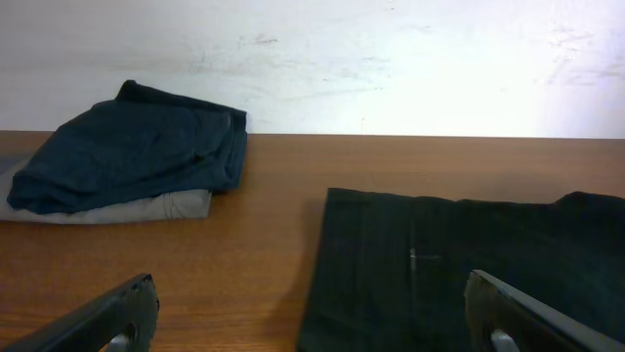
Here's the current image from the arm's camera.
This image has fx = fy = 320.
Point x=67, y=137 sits 431 mm from the camera.
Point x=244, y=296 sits 294 mm from the camera.
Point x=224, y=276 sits 315 mm from the camera.
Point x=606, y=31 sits 562 mm from the camera.
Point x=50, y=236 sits 350 mm from the camera.
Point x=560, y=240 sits 370 mm from the camera.
